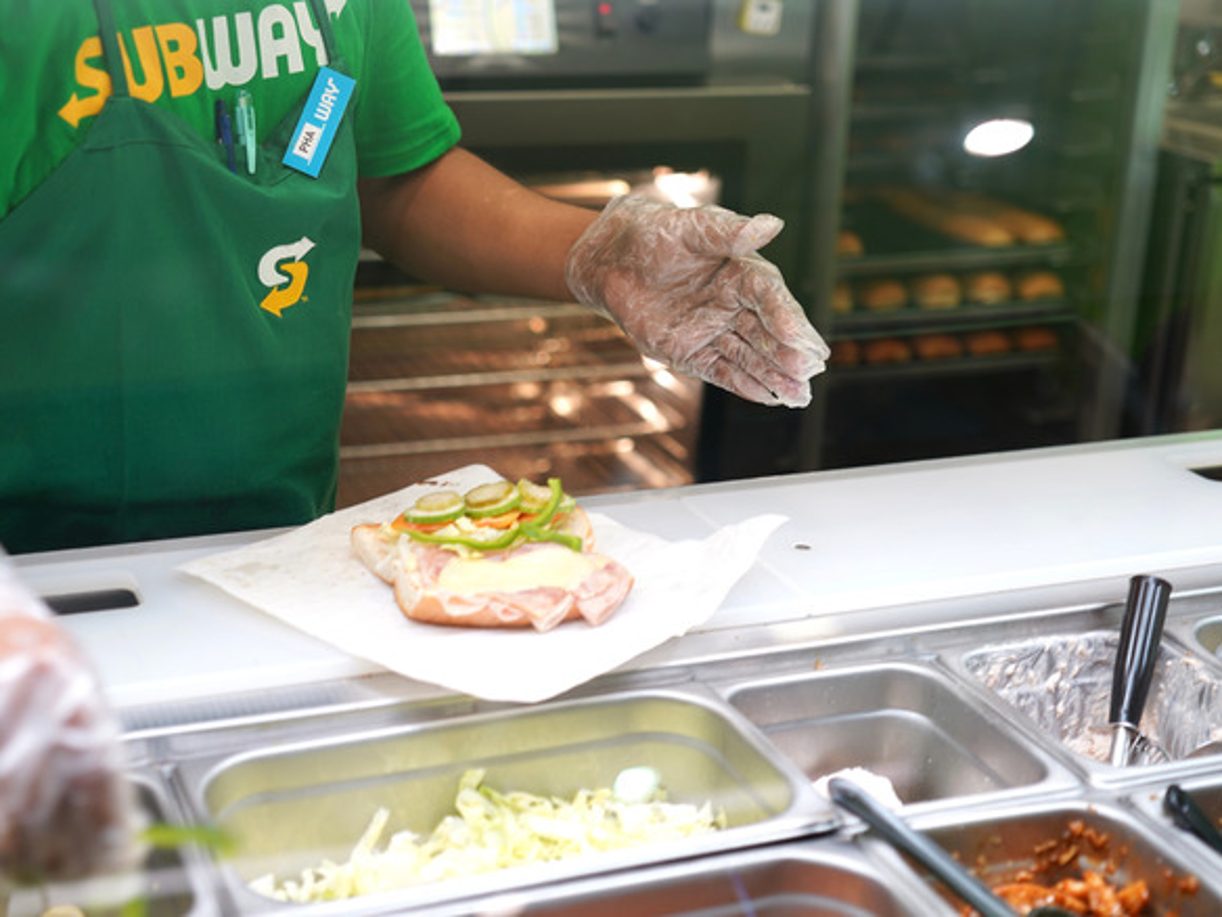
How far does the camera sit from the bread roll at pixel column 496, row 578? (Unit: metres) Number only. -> 1.305
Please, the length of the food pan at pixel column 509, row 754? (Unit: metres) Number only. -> 0.322
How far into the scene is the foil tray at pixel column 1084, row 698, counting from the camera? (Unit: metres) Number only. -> 1.343
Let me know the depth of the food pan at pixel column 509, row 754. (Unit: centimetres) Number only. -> 125.1
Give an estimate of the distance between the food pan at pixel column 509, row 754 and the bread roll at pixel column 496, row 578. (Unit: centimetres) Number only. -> 10.8
